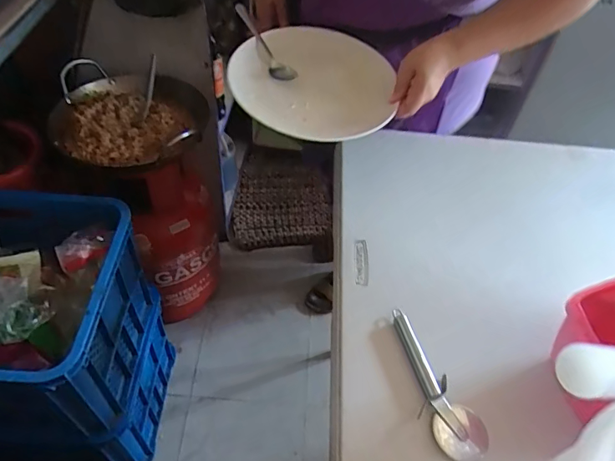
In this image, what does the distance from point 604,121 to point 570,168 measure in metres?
1.110

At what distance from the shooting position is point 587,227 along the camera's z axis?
78.6 centimetres

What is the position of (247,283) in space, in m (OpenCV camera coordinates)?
(-0.194, 0.172, 1.551)

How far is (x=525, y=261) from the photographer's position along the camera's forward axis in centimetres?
76.8

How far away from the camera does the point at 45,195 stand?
3.048ft

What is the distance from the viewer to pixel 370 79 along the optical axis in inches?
28.68

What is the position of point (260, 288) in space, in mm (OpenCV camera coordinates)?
(-152, 187, 1540)

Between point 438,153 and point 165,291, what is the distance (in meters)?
0.792

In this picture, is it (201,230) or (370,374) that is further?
(201,230)

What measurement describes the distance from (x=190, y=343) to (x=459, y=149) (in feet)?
3.159

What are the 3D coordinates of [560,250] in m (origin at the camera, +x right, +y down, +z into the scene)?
(0.411, 0.032, 0.776)

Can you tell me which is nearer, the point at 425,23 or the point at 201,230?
the point at 425,23

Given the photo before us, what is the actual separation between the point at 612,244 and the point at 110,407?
0.922 meters

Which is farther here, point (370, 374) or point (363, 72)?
point (363, 72)

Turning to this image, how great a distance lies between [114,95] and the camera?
3.575ft

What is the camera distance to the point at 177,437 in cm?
123.1

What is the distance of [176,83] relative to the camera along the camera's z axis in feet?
3.840

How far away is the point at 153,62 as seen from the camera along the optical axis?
112.1 centimetres

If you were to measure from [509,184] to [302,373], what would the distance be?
0.801 meters

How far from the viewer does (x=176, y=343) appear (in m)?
1.380

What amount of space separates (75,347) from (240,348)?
28.24 inches

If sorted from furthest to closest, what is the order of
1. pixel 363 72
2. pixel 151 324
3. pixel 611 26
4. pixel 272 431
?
pixel 611 26 > pixel 272 431 > pixel 151 324 > pixel 363 72

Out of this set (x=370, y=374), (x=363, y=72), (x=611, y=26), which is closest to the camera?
(x=370, y=374)
